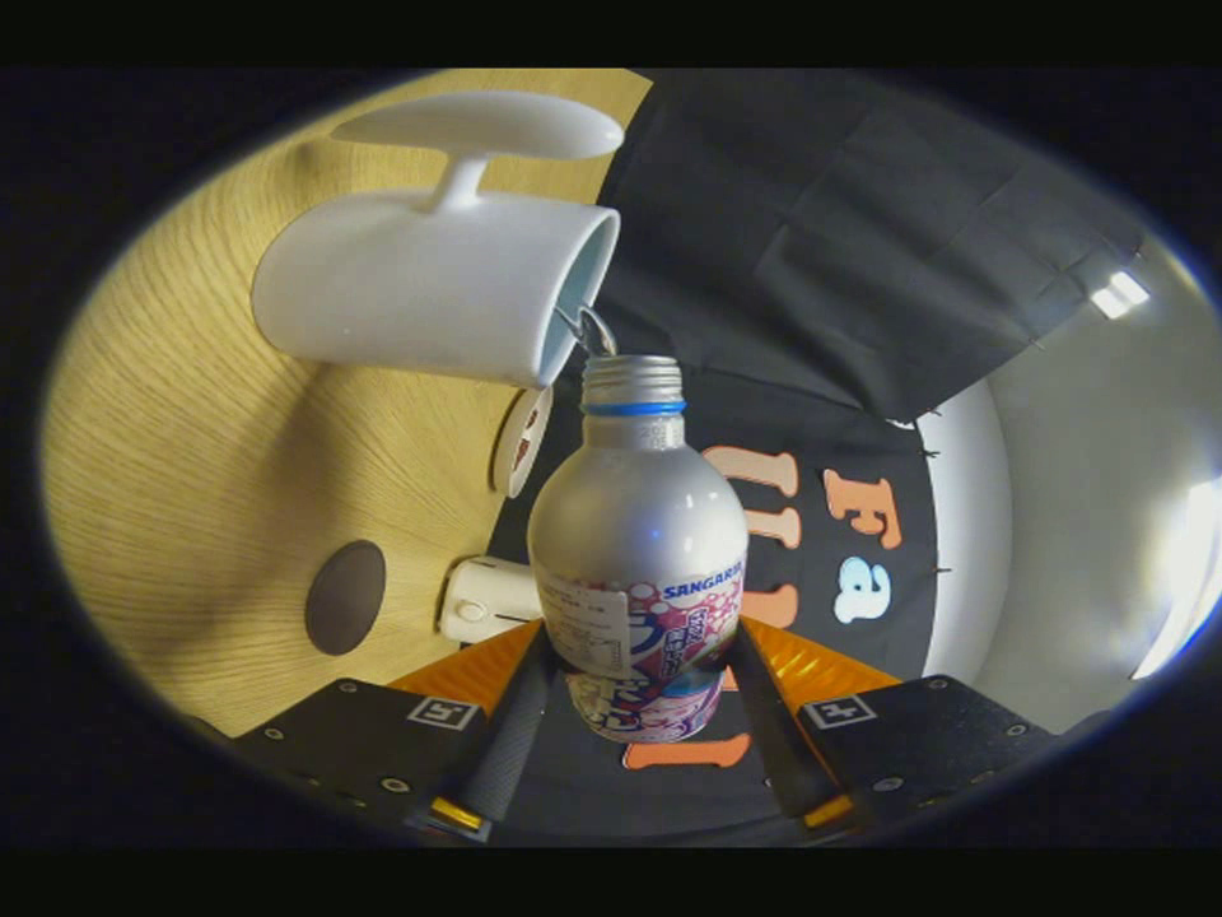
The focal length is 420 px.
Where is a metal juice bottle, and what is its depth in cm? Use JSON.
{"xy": [640, 536], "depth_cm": 9.8}
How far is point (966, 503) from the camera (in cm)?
130.9
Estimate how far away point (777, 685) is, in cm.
9.3
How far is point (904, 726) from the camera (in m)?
0.059
